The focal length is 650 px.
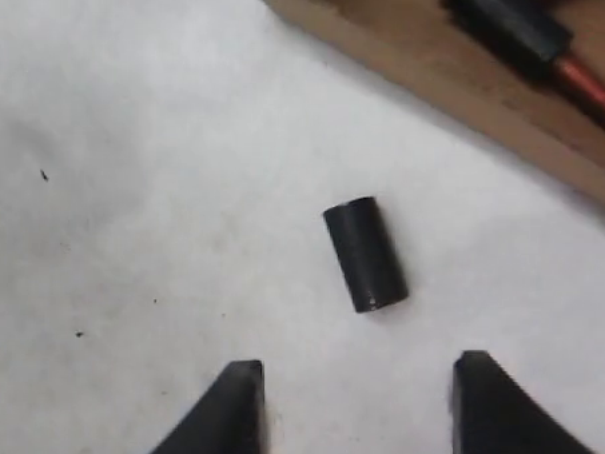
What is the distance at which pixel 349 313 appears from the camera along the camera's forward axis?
20.6cm

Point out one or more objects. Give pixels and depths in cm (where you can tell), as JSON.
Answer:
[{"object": "short black sleeve", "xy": [365, 254], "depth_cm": 19.9}, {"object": "cardboard box", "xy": [456, 92]}]

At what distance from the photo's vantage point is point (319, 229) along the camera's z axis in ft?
0.691

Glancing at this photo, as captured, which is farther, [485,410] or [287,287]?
[287,287]

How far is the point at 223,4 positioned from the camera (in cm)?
21.3

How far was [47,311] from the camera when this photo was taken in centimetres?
22.5

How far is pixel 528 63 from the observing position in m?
0.192

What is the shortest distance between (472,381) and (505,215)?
0.100m

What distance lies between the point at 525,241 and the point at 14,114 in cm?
17.2

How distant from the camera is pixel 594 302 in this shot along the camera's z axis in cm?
18.9

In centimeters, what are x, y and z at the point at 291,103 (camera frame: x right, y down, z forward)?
(-0.3, -3.9, 20.7)

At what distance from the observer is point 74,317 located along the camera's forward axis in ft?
0.733

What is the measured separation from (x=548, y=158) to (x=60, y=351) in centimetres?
16.5

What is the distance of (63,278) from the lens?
0.735ft

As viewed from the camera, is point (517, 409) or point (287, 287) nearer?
point (517, 409)

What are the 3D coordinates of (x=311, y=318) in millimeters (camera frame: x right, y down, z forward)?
(3, 29, 207)

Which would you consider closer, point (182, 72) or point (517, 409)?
point (517, 409)

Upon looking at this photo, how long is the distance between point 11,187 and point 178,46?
7.3 cm
